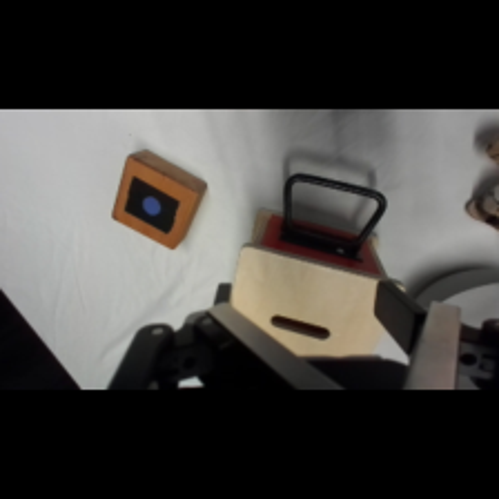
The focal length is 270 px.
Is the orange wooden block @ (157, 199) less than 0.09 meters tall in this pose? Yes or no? yes
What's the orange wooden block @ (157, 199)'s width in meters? 0.093 meters
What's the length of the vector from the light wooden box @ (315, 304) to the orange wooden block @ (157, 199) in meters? 0.216 meters
